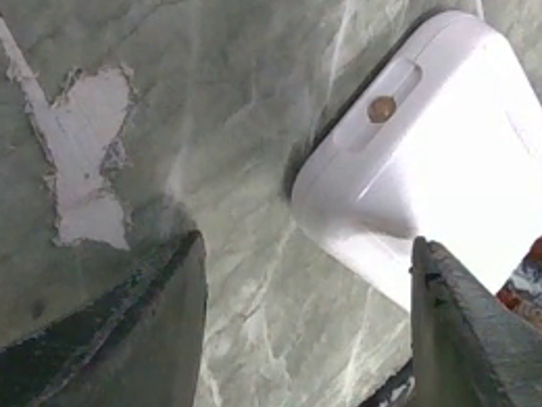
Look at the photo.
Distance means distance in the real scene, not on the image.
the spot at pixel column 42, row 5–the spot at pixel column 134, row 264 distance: 5.0 centimetres
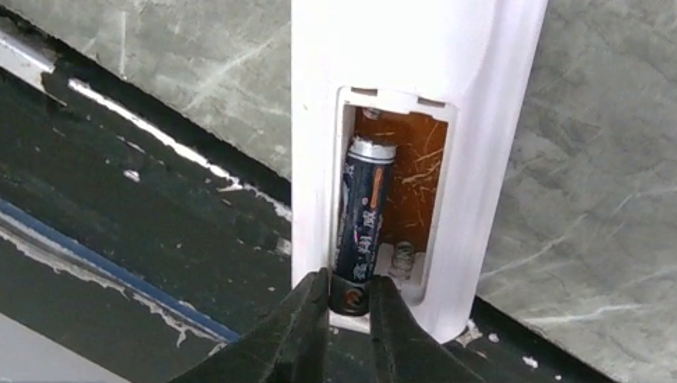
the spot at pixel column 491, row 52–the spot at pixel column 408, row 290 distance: 6.3 centimetres
